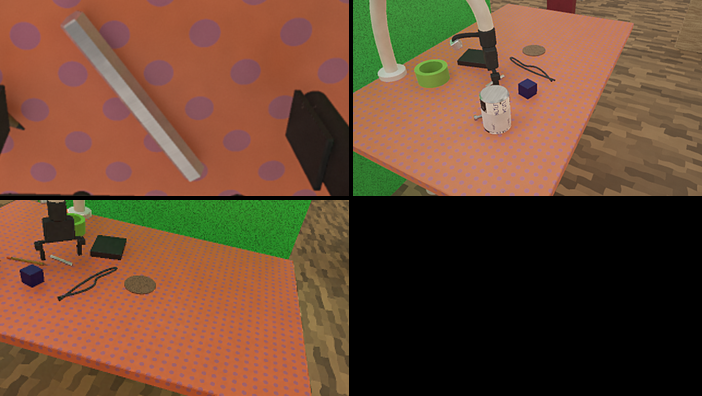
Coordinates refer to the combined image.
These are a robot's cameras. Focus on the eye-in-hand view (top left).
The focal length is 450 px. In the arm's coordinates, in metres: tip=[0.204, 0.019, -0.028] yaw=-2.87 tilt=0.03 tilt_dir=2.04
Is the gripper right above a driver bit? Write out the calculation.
Driver bit: at (131, 93)
Spot straight below the gripper: (146, 93)
Gap right in the image: about -0.006 m
Gap up in the image: about 0.003 m
Image right, in the arm's axes = (cos(yaw), sin(yaw)) = (cos(-2.87), sin(-2.87)) = (-0.963, -0.268)
Image up, in the arm's axes = (-sin(yaw), cos(yaw)) = (0.268, -0.963)
Move = gap right * image right + gap up * image up = -0.006 * (-0.963, -0.268) + 0.003 * (0.268, -0.963) = (0.007, -0.001) m
Goal = tip + move = (0.204, 0.019) + (0.007, -0.001) = (0.211, 0.018) m
Length of the move = sqrt(0.007^2 + (-0.001)^2) = 0.007 m
Lined up (within 0.02 m)? 0.007 < 0.02, so yes
